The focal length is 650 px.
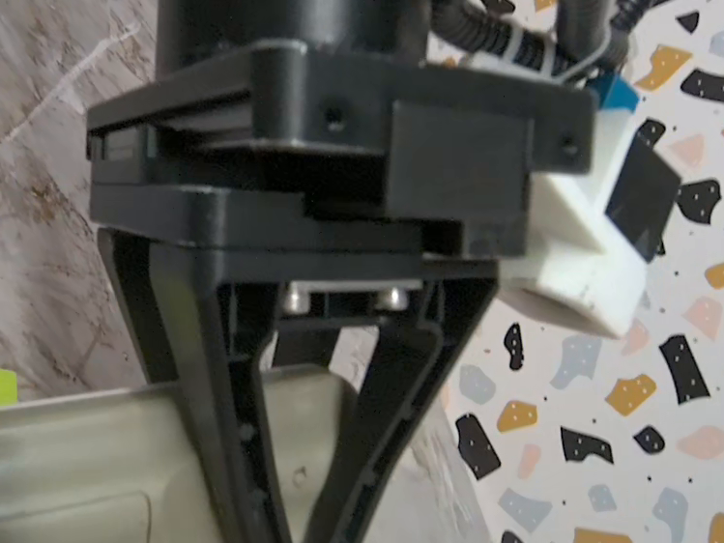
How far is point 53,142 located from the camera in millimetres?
336

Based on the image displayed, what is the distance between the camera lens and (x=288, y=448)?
0.14 m

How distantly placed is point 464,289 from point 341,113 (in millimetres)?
58

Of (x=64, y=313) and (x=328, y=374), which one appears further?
(x=64, y=313)

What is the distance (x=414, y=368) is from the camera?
13.6 cm

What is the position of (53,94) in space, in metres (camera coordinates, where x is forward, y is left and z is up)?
(0.352, 0.183, 0.099)

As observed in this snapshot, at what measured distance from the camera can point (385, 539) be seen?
48.3cm

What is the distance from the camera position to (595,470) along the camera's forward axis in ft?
2.21

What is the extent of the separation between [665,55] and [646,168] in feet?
1.86

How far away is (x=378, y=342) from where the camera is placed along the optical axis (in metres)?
0.14

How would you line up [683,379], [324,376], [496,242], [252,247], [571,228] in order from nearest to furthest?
[252,247]
[496,242]
[324,376]
[571,228]
[683,379]

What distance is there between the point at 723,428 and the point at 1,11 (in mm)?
640

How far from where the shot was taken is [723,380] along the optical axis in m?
0.64

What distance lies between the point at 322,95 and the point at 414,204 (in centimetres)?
2.1

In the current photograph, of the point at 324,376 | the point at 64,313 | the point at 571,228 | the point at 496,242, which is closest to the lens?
the point at 496,242

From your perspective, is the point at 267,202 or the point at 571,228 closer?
the point at 267,202

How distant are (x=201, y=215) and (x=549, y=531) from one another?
657 mm

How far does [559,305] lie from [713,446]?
52.5 centimetres

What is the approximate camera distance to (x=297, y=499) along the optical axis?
13.8cm

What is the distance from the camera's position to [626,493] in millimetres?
663

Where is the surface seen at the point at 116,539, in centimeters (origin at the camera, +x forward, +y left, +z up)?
(11.6, 4.5, -4.6)

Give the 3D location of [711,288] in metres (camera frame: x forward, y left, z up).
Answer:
(0.655, -0.290, -0.010)

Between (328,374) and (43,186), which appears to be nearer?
(328,374)
